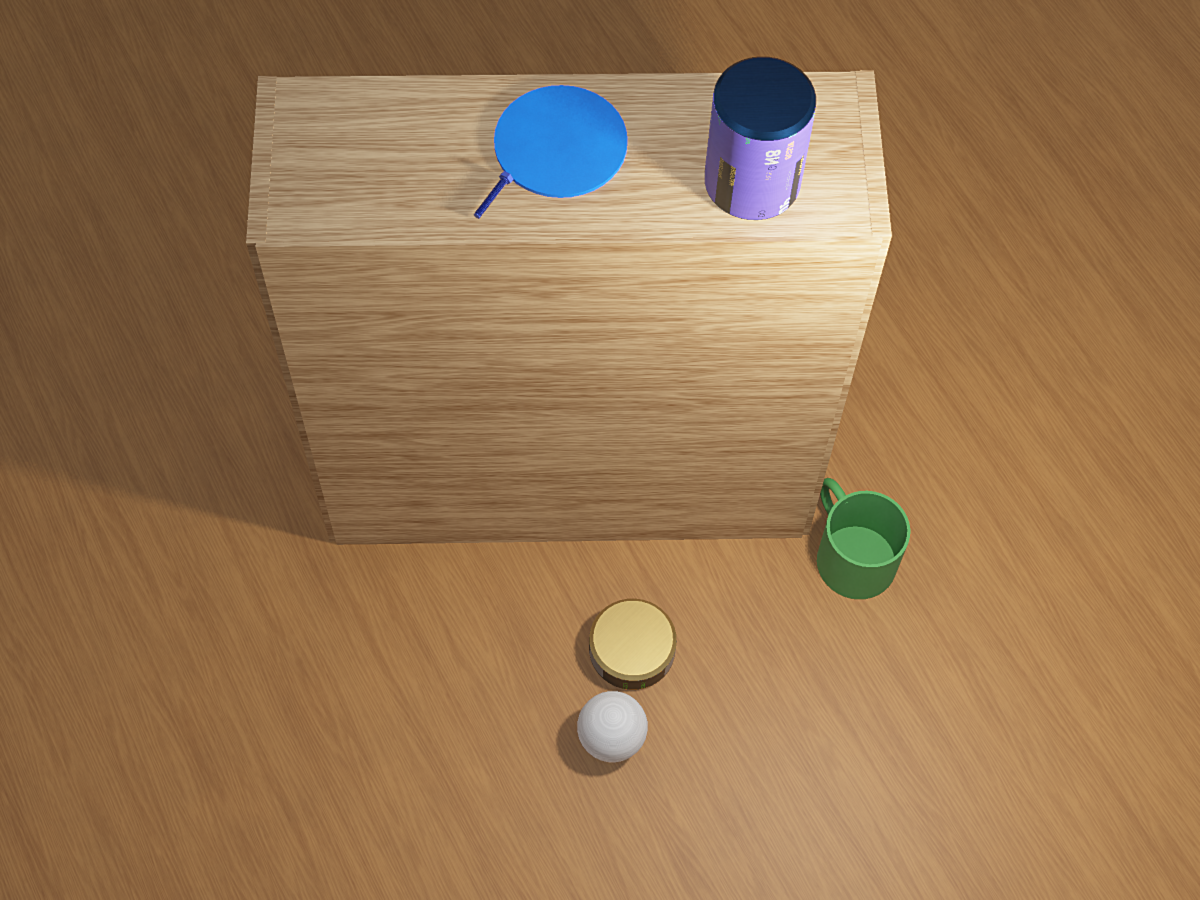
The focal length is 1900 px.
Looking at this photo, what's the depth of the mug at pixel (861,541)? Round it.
1.9m.
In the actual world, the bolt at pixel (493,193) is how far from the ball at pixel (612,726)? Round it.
0.6m.
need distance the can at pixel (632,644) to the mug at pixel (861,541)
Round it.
0.3m.
